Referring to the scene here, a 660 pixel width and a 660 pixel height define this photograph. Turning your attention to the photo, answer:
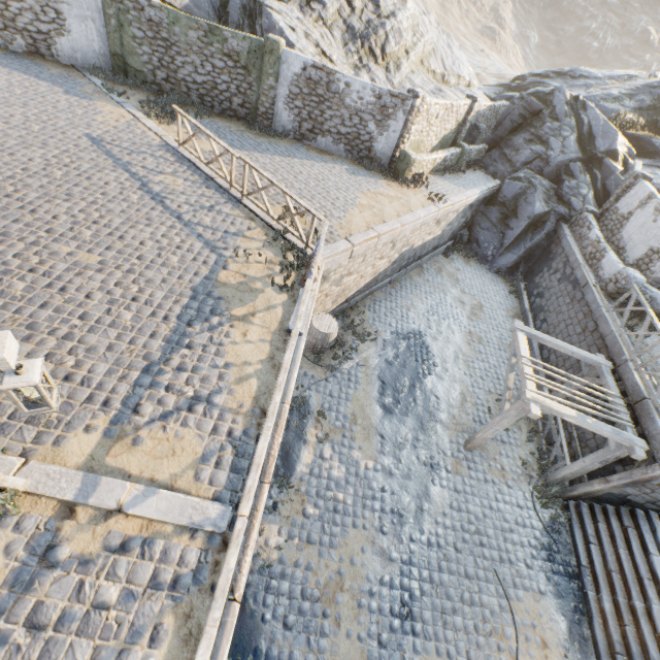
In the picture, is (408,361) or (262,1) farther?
(262,1)

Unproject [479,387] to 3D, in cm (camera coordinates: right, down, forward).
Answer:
(561, 215, 1241)

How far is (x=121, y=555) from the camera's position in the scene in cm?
410

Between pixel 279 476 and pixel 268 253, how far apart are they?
5867 mm

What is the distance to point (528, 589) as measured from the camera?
26.9ft

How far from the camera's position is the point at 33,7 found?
12.5 meters

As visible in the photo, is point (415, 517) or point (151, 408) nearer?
point (151, 408)

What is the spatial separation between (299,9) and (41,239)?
1814 cm

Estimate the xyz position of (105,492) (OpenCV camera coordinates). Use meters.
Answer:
(-3.01, 2.18, 4.43)

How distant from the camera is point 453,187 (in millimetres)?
16656

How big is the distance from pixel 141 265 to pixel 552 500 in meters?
13.1

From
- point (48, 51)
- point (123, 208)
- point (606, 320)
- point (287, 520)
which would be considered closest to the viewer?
point (287, 520)

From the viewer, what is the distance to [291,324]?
23.8ft

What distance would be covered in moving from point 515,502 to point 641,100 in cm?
2611

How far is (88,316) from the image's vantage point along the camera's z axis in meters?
6.21

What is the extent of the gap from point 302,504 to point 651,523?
375 inches

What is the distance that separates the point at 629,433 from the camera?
845 cm

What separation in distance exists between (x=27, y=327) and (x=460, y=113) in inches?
788

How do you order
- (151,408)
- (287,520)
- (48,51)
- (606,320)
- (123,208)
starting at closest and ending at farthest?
(151,408)
(287,520)
(123,208)
(606,320)
(48,51)

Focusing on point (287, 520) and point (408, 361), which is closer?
point (287, 520)

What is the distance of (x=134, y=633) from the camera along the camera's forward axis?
3.70 metres

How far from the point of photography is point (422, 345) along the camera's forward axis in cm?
1309

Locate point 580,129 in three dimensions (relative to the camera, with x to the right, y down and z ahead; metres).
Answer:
(13.56, -10.87, 17.89)
